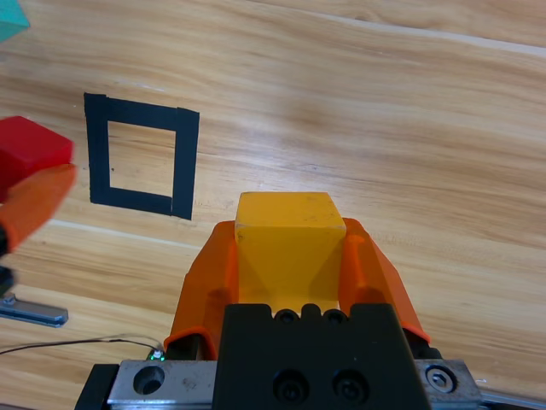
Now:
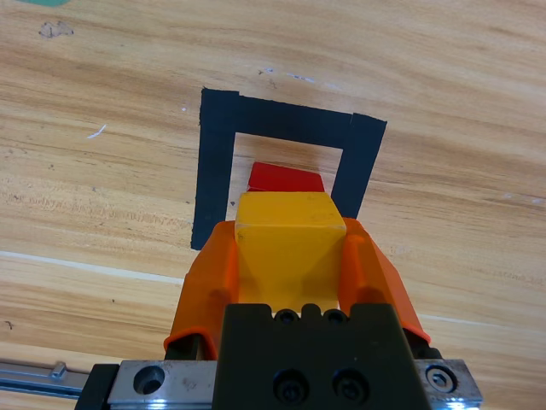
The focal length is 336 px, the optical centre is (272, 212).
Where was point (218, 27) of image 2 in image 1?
[88, 56]
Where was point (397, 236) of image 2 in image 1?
[225, 194]
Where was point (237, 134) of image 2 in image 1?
[108, 122]
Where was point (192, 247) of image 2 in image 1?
[92, 201]
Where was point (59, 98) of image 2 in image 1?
[0, 99]
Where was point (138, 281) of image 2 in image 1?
[59, 227]
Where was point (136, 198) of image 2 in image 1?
hidden
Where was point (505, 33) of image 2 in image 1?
[258, 55]
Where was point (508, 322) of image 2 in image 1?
hidden
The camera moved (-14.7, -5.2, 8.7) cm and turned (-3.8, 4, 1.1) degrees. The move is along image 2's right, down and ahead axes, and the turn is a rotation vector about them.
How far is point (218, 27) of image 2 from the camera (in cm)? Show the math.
Match in image 1: (88, 56)
Lens distortion: small
With the camera's turn undone = (88, 56) rotated by (3.8, -4, -1.1) degrees = (46, 25)
Parallax in x = 46 − 218 = -172 px
Pixels from centre = 46 − 272 = -226 px
Depth = (focal length × move right − pixels from centre × move ahead) / parallax = (336 × (-14.7) − (-226) × 8.7) / (-172) = (-4939.2 − (-1966.2)) / (-172) = -2973 / (-172) = 17.3 cm
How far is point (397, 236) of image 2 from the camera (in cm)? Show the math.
Match in image 1: (225, 194)
Lens distortion: small
With the camera's turn undone = (225, 194) rotated by (3.8, -4, -1.1) degrees = (200, 172)
Parallax in x = 200 − 397 = -197 px
Pixels from centre = 200 − 272 = -72 px
Depth = (focal length × move right − pixels from centre × move ahead) / parallax = (336 × (-14.7) − (-72) × 8.7) / (-197) = (-4939.2 − (-626.4)) / (-197) = -4312.8 / (-197) = 21.9 cm
